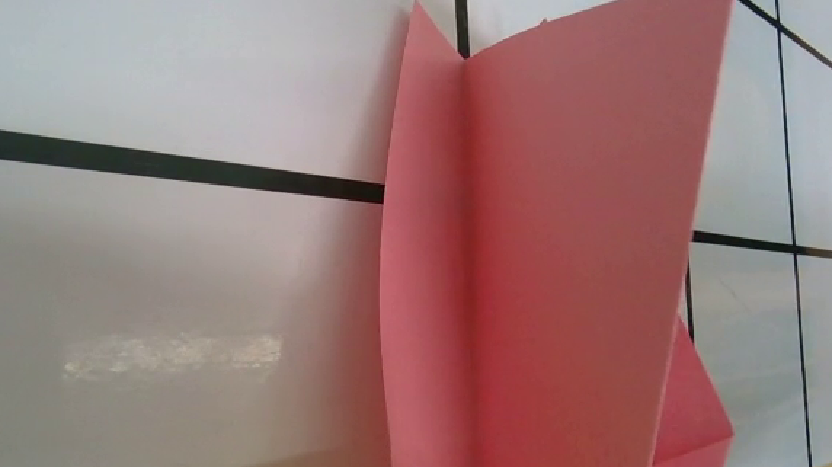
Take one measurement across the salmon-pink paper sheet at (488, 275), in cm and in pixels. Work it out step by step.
Real span ~ 5.3 cm
Edge pixels: (381, 274), (682, 277)
Apparent span = sqrt((682 - 381)**2 + (277 - 274)**2) = 301 px
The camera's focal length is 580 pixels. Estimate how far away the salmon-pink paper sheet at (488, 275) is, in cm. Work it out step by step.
Depth = focal length * real span / apparent span = 580 * 5.3 / 301 = 10.2 cm
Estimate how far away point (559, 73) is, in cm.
10.4
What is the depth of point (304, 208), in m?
0.103
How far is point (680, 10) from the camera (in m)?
0.088
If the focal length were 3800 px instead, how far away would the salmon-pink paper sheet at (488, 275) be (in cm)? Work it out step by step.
Depth = focal length * real span / apparent span = 3800 * 5.3 / 301 = 66.9 cm
